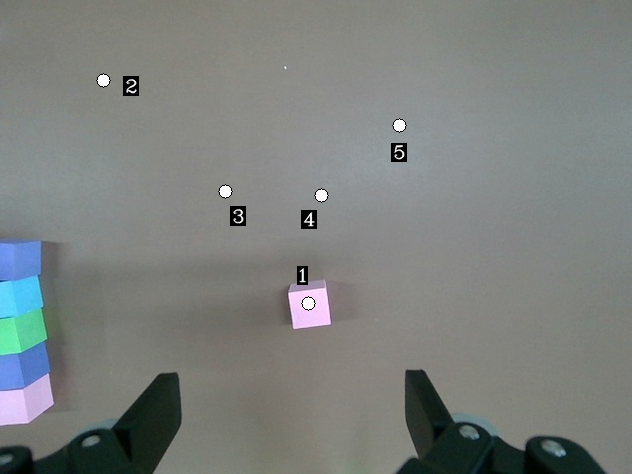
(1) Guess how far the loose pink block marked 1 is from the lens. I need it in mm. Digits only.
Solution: 605
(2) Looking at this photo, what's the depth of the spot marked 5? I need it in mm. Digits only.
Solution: 627
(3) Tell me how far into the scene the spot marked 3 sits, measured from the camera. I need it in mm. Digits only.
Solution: 645
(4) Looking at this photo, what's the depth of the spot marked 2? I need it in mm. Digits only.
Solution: 628
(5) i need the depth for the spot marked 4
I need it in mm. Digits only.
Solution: 642
